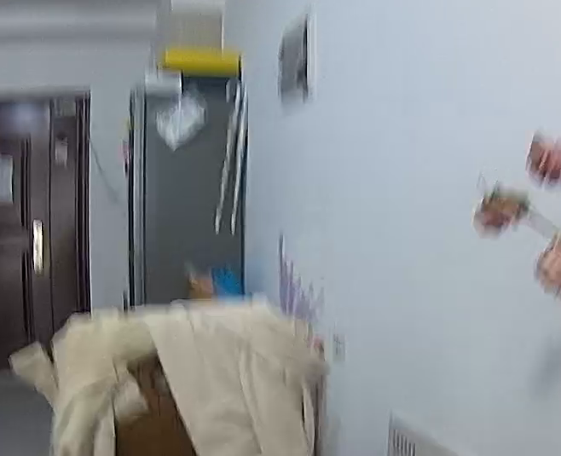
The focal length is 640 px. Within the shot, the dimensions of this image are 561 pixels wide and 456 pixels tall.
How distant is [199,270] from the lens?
10.348 ft

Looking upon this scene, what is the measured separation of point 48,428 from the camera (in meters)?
3.229

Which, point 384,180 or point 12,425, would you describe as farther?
point 12,425

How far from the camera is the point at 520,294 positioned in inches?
45.61

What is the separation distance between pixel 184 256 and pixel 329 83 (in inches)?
53.09

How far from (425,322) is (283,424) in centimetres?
51.7

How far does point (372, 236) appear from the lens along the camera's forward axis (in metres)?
1.815

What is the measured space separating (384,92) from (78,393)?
1.140 metres

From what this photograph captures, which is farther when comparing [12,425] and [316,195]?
[12,425]

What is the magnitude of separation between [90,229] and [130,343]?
363.8 cm

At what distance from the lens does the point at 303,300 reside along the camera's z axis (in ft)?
7.684

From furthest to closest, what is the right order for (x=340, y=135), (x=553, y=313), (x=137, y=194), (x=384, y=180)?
(x=137, y=194)
(x=340, y=135)
(x=384, y=180)
(x=553, y=313)

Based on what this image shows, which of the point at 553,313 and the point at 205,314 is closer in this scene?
the point at 553,313

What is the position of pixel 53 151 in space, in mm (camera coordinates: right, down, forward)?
(-1682, -615, 4541)

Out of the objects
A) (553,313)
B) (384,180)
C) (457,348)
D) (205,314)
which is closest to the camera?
(553,313)

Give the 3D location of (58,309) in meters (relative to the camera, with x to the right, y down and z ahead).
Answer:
(-1.659, 0.570, 4.531)

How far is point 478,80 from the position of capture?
4.286 feet

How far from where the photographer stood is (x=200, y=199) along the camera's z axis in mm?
3143

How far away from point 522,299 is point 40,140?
4114mm

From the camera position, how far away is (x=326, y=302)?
2.137 meters

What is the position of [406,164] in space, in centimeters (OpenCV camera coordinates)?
(32.1, -17.0, 162.2)

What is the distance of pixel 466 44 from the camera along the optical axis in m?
1.350

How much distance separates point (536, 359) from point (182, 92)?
238.5cm
